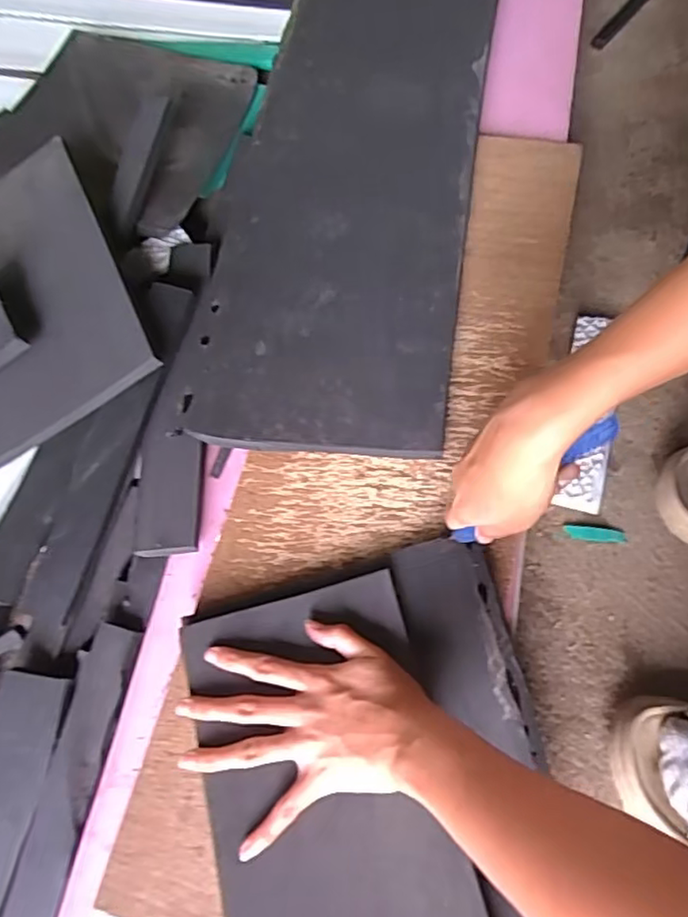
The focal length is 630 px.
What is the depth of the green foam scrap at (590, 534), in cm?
54.9
